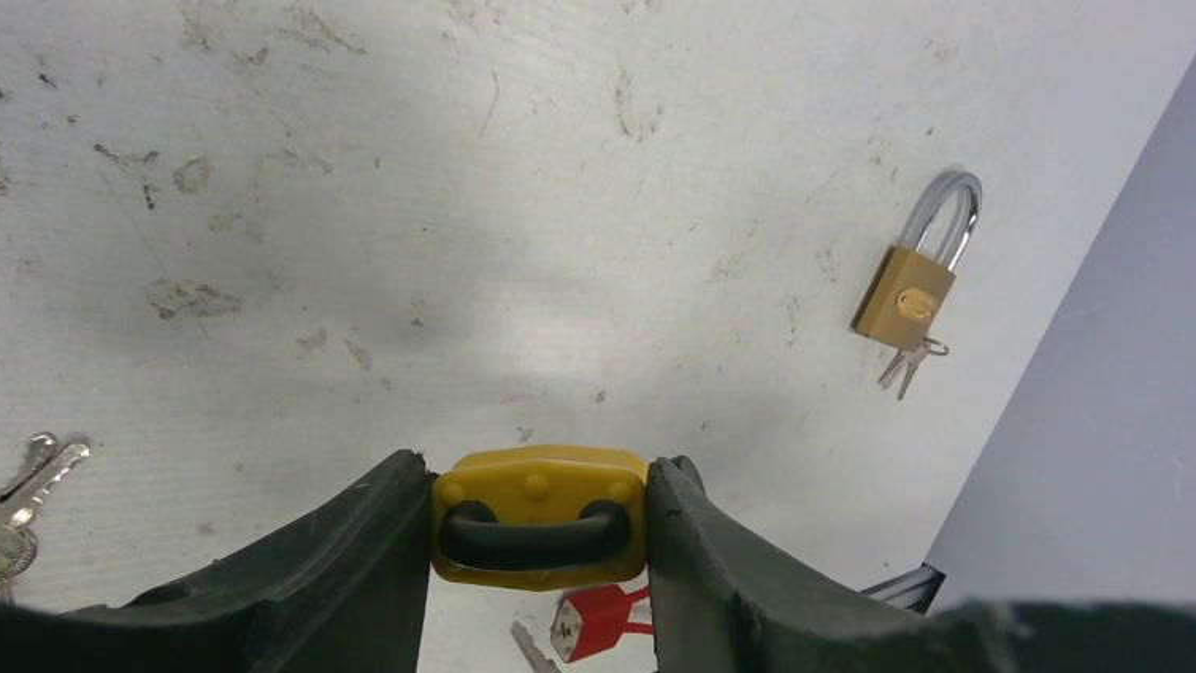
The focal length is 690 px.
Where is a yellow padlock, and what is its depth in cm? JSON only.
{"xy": [911, 286], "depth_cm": 36.9}
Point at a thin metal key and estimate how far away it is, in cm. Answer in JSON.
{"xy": [897, 365], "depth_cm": 43.3}
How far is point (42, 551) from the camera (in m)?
0.18
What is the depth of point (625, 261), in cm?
26.1
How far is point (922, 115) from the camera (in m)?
0.33
